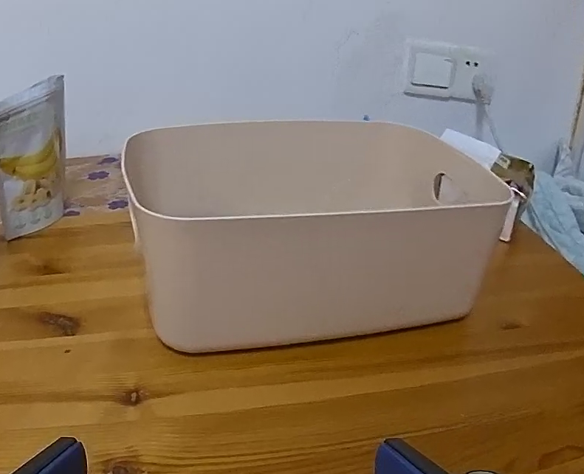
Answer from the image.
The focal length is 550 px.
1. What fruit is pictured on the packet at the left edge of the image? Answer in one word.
Banana
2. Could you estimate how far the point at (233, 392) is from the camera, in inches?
14.3 inches
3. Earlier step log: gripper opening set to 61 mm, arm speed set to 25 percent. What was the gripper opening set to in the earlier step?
The gripper opening was set to 61 mm.
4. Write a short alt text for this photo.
An open beige plastic bin sits on a wooden table against a pale wall.
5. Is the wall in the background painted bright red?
No, it's pale.
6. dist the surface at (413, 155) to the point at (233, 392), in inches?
12.3 inches
